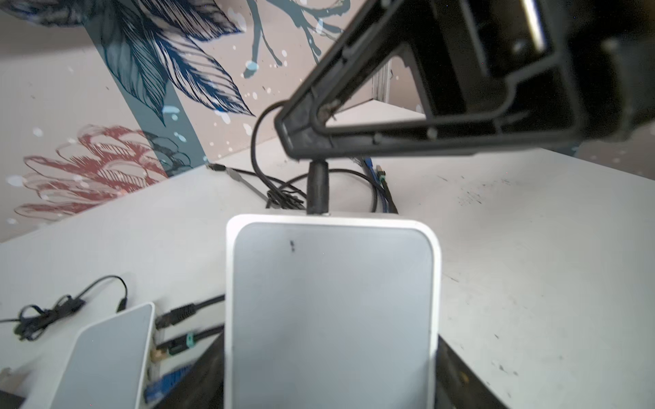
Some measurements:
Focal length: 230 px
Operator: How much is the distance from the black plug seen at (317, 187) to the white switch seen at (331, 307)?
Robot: approximately 3.7cm
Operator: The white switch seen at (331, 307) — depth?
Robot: approximately 6.8cm
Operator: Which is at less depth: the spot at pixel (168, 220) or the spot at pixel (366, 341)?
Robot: the spot at pixel (366, 341)
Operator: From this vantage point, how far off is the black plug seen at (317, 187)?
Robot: approximately 8.2cm
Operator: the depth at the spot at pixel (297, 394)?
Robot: approximately 6.9cm
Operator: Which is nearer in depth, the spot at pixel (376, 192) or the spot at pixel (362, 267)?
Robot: the spot at pixel (362, 267)
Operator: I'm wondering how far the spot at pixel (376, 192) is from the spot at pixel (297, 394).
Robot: approximately 32.9cm
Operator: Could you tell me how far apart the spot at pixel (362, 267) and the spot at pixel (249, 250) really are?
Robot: approximately 3.4cm
